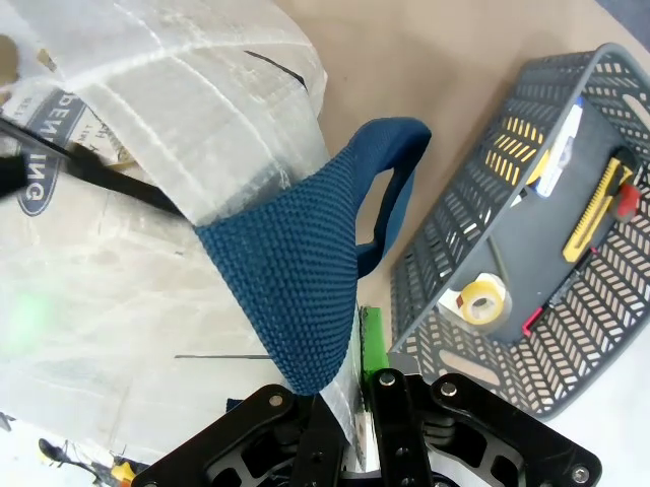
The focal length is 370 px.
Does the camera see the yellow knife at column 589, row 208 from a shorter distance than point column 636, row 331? No.
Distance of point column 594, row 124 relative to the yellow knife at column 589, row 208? ~9.0 centimeters
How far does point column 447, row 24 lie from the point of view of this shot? The camera is 27.8 centimeters from point column 447, row 24.
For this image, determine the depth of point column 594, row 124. Roughly 28.9 centimeters from the viewpoint.
